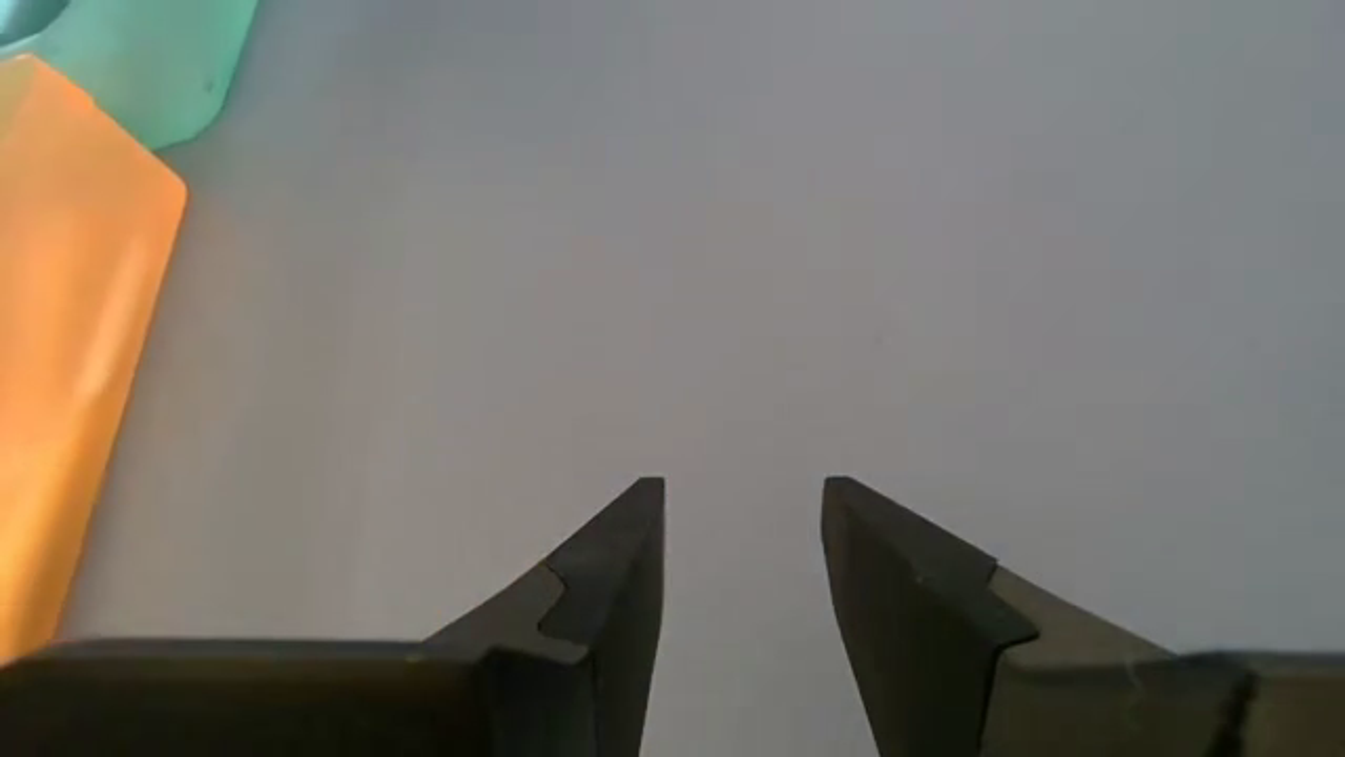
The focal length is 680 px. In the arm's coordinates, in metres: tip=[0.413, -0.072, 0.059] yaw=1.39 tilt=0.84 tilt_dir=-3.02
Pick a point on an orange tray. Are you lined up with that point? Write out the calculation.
Orange tray: at (91, 192)
Going straight down, the gripper lands at: (804, 569)
Offset right in the picture ≈ -0.263 m
Offset up in the picture ≈ 0.154 m
Picture right, in the arm's axes = (cos(yaw), sin(yaw)) = (cos(1.39), sin(1.39)) = (0.180, 0.984)
Picture up, in the arm's axes = (-sin(yaw), cos(yaw)) = (-0.984, 0.180)
Move = offset right × picture right + offset up × picture up = -0.263 × (0.180, 0.984) + 0.154 × (-0.984, 0.180) = (-0.199, -0.231) m
New position = tip + move = (0.413, -0.072) + (-0.199, -0.231) = (0.214, -0.303) m
Distance to move = √((-0.199)² + (-0.231)²) = 0.305 m
Lined up (within 0.02 m)? 0.305 ≥ 0.02, so no
